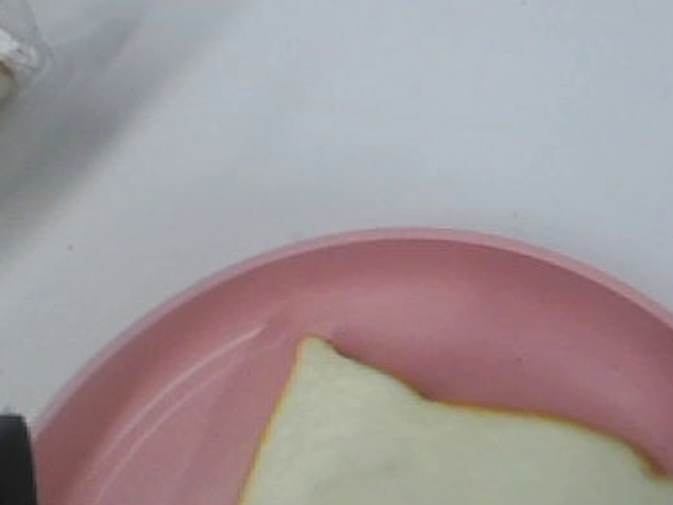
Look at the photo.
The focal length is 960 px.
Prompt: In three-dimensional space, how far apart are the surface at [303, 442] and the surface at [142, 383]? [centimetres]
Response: Roughly 4.4 cm in a straight line.

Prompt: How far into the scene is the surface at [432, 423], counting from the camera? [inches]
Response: It's 9.1 in away.

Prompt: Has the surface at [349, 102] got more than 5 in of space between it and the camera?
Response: Yes

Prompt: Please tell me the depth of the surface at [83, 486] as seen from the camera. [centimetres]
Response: I'd say 23.9 cm.

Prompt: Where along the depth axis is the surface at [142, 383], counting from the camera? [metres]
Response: Maybe 0.244 m.

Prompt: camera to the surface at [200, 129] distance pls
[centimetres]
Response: I'd estimate 28.9 cm.

